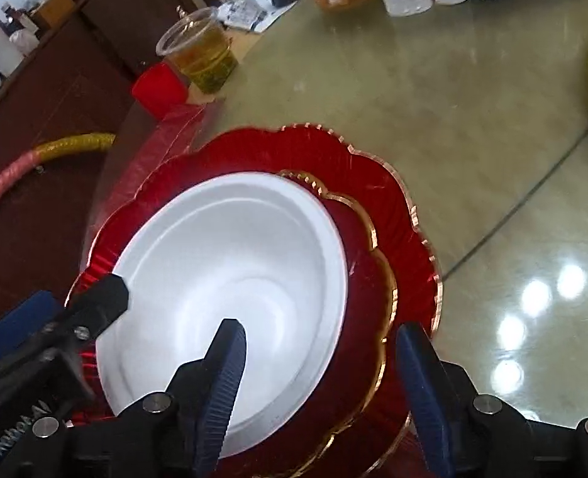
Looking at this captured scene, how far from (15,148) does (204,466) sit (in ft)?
3.464

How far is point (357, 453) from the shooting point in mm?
114

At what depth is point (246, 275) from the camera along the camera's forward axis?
19.5 centimetres

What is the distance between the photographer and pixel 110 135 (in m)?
0.941

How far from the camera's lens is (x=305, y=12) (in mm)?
399

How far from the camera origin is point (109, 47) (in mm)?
1010

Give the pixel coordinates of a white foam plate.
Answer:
[230,292]

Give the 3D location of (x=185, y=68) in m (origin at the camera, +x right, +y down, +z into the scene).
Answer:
(-0.113, -0.173, 0.360)

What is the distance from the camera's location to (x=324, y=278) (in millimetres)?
147

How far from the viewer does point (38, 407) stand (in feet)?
0.285

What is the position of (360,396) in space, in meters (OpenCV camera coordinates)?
(0.023, 0.057, 0.132)

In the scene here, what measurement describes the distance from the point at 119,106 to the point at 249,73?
867 mm

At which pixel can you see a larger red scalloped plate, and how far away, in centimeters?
(375, 178), 16.1 centimeters

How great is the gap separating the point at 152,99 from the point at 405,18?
0.283 metres

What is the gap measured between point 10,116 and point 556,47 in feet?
3.665

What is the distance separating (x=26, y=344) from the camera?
108 mm

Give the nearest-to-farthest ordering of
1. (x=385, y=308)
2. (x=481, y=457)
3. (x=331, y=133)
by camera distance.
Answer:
(x=481, y=457) → (x=385, y=308) → (x=331, y=133)

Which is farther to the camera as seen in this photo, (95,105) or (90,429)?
(95,105)

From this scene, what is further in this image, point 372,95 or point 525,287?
point 372,95
